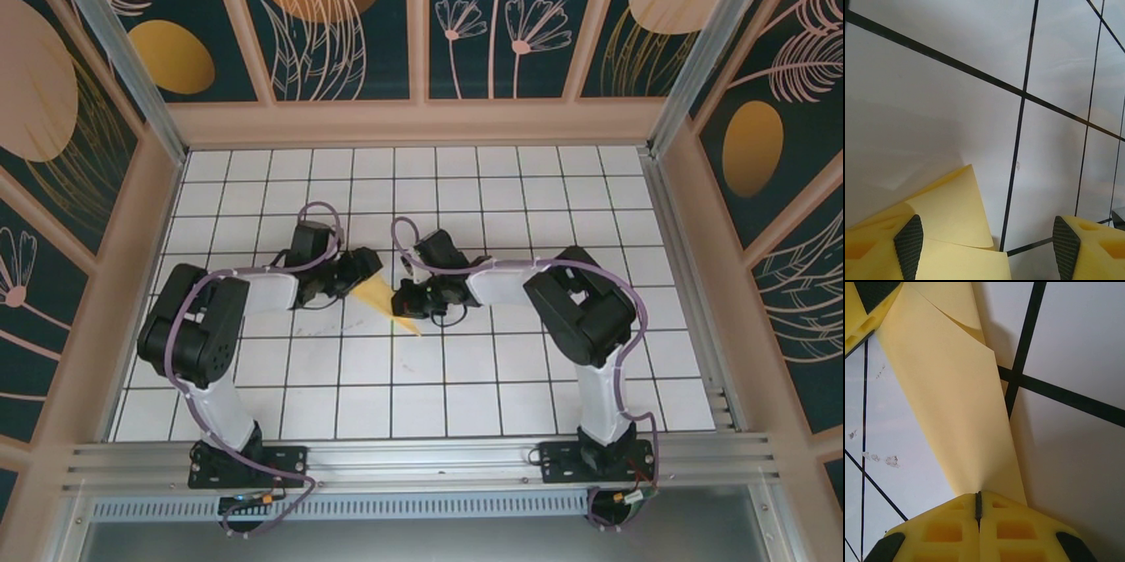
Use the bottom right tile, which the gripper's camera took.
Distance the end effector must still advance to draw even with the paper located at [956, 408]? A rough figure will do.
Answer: 17 mm
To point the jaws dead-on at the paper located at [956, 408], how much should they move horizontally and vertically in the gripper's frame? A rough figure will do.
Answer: left by 9 mm and up by 34 mm
